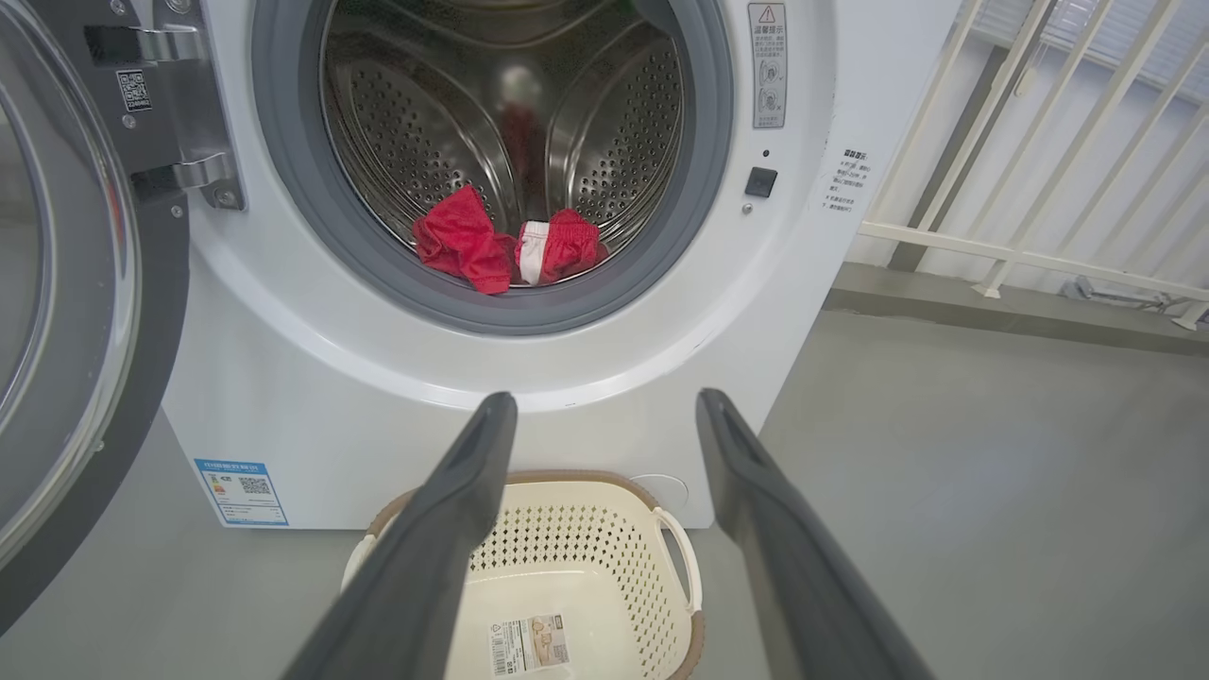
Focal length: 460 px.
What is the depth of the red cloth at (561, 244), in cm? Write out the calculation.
Actual size ≈ 8.6 cm
Endpoints: (515, 261), (598, 232)
Size in pixels = √((598 − 515)² + (261 − 232)²) = 88 px
Distance = focal length × actual size / size in pixels = 460 × 8.6 / 88 = 45.0 cm
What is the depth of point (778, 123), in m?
0.337
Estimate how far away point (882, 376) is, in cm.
109.8
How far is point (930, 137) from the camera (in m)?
1.289
